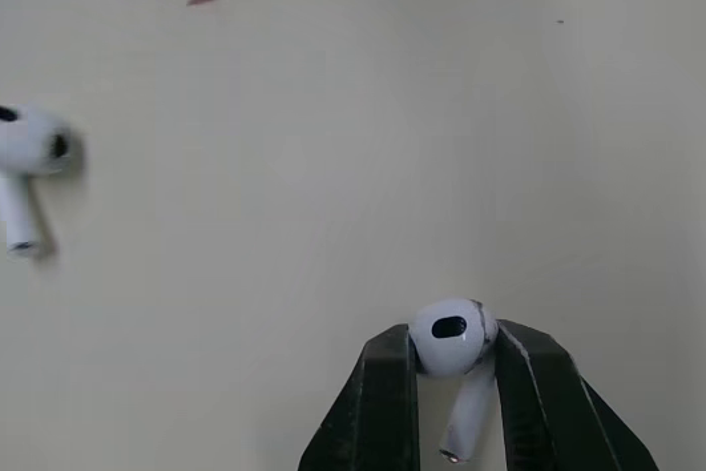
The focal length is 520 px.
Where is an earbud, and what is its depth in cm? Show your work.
Position in the image: (28, 141)
Opposite edges: (29, 108), (29, 254)
Size in the image = 254 − 108 = 146 px
Physical size ≈ 3.3 cm
Depth = focal length × physical size / size in the image = 520 × 3.3 / 146 = 11.8 cm
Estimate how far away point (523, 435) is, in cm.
7.7
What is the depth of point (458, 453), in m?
0.102
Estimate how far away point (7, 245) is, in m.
0.119
